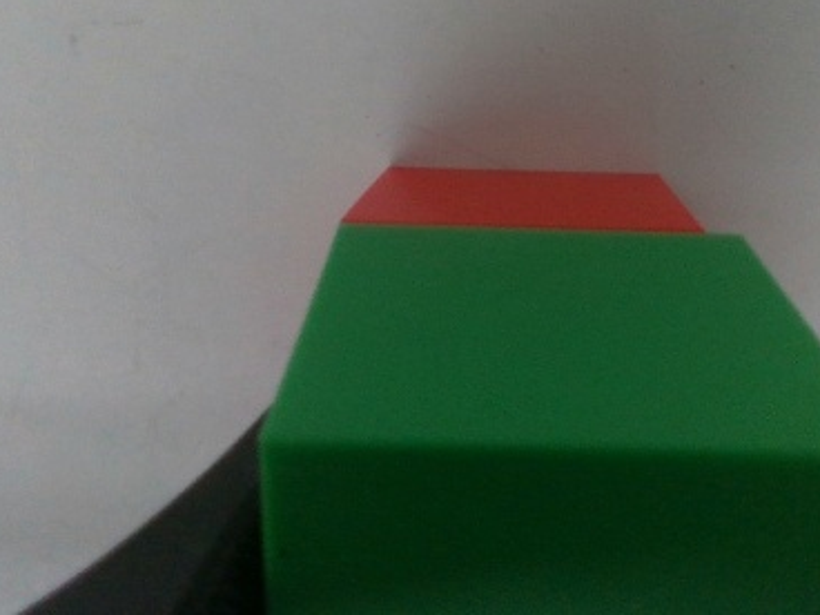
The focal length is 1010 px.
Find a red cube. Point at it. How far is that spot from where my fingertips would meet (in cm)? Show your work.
Where the fingertips would meet: pixel (540, 481), depth ≈ 11.9 cm
Red cube: pixel (524, 201), depth ≈ 15.9 cm
Ahead = object depth - fingertip depth = 15.9 - 11.9 = 4.0 cm
Right of the fingertips ≈ 0.0 cm
Down from the fingertips ≈ -3.3 cm
Distance = √(ahead² + right² + down²) = √(4.0² + 0.0² + (-3.3)²) = 5.2 cm
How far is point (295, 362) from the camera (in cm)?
10.1
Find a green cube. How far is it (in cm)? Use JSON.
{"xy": [573, 397], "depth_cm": 9.9}
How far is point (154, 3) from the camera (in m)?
0.168
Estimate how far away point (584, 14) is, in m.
0.166
